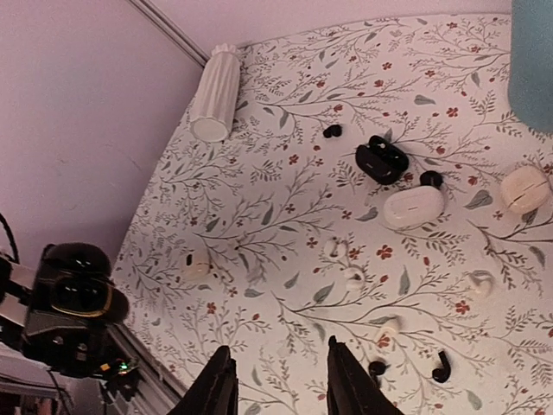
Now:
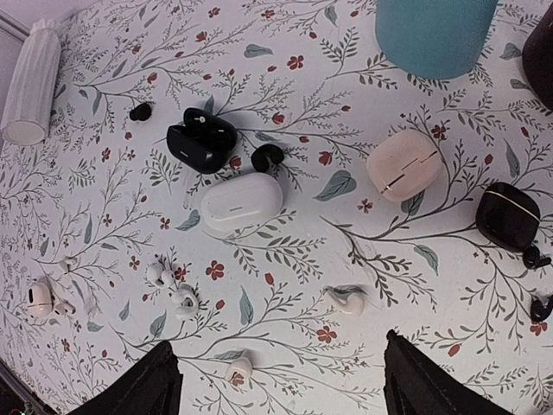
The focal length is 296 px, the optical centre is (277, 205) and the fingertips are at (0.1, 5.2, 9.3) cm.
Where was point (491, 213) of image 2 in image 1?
out of view
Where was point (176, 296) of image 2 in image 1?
[347, 270]
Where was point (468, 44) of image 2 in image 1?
out of view
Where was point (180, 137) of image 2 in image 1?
[369, 153]
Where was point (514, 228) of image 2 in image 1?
out of view
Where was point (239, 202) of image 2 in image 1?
[416, 204]
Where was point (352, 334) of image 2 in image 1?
[481, 308]
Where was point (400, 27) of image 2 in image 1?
[524, 92]
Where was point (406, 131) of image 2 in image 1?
[527, 167]
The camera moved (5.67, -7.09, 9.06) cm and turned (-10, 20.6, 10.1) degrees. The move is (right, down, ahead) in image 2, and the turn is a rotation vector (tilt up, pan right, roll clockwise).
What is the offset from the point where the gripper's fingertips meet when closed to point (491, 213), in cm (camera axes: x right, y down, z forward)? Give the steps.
In image 1: out of view, so can't triangulate
Depth ≈ 17.2 cm
Right of the camera ≈ 15.2 cm
Down from the camera ≈ 0.6 cm
From the fingertips = (right, down, depth) − fingertips = (15.2, 0.6, 17.2) − (0.1, 5.2, 9.3) = (15.1, -4.6, 7.9) cm
Between the fingers? no
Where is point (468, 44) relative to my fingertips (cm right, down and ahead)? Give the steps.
In image 1: out of view, so can't triangulate
Depth ≈ 16.0 cm
Right of the camera ≈ 13.8 cm
Down from the camera ≈ -11.6 cm
From the fingertips = (right, down, depth) − fingertips = (13.8, -11.6, 16.0) − (0.1, 5.2, 9.3) = (13.7, -16.8, 6.7) cm
Between the fingers? no
